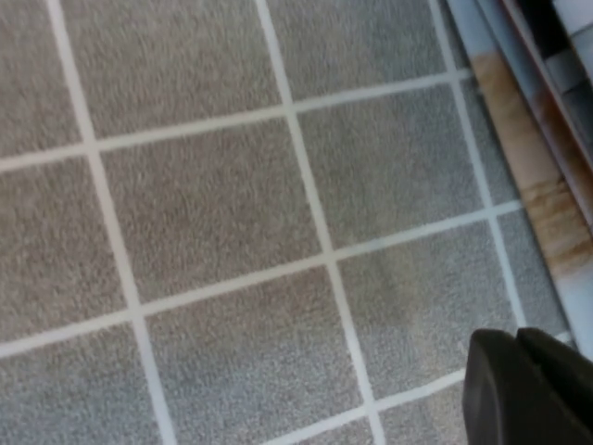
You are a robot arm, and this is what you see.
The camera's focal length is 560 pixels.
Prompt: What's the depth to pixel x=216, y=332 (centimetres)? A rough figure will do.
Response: 13 centimeters

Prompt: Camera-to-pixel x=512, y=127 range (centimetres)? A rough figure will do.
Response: 15 centimeters

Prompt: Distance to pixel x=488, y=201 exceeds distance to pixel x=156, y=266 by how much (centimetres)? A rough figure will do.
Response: 2 centimeters

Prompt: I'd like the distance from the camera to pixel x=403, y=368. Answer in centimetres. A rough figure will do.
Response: 14 centimeters

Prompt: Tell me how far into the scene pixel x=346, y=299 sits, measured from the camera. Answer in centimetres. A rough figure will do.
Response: 14 centimeters

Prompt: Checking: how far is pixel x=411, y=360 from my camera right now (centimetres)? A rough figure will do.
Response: 14 centimeters

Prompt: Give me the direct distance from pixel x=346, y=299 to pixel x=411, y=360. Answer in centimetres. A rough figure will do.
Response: 2 centimeters

